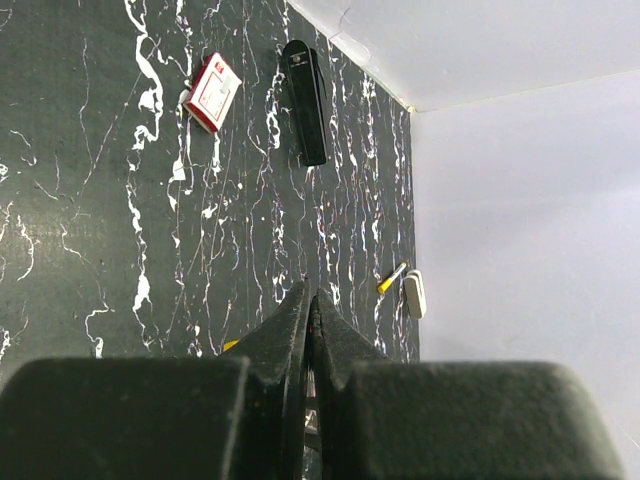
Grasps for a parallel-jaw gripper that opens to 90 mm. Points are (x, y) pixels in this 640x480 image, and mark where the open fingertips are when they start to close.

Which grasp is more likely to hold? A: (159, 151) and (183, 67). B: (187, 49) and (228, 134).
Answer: B

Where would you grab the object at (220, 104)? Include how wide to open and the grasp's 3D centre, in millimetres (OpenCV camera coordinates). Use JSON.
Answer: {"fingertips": [[188, 66], [230, 115]], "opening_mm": 61, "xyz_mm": [-99, -146, 379]}

